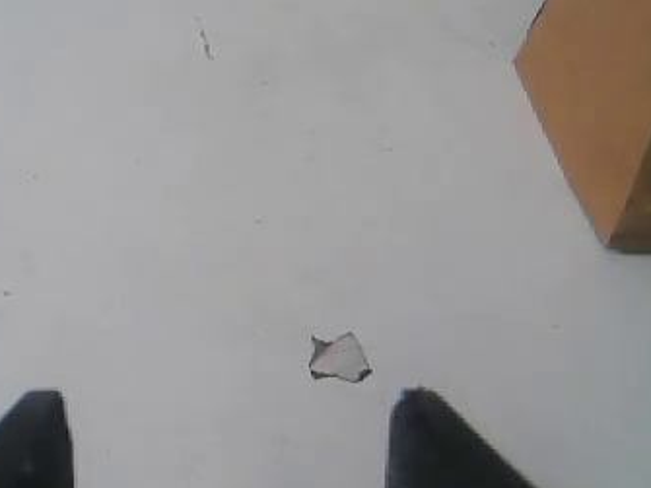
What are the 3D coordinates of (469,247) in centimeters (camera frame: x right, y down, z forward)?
(5.9, 0.1, 40.3)

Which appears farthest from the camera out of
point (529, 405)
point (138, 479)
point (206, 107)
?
point (206, 107)

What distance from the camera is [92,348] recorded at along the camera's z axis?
33.6 centimetres

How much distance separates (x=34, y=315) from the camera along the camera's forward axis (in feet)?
1.132

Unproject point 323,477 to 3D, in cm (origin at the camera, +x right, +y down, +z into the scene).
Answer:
(-0.1, 7.3, 30.7)

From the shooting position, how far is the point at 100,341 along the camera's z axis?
339 mm

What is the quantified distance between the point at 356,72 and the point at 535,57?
88 millimetres

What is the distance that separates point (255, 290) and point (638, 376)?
0.140 metres

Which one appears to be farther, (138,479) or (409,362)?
(409,362)

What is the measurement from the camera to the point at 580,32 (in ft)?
1.455

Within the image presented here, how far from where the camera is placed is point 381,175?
1.422 feet

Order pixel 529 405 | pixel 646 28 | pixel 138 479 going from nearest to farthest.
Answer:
pixel 138 479, pixel 529 405, pixel 646 28

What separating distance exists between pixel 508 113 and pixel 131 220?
20.0 centimetres

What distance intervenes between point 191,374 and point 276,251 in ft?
0.244

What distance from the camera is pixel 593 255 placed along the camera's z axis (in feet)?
1.340

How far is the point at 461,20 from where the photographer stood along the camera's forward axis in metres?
0.547

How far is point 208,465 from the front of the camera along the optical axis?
30.5 centimetres

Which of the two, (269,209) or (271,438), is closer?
(271,438)

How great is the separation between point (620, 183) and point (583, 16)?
0.088 m

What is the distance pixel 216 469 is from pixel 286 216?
0.132 m

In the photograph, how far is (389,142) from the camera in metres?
0.453

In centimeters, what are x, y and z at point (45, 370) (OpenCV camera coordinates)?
(-9.7, 4.4, 32.6)
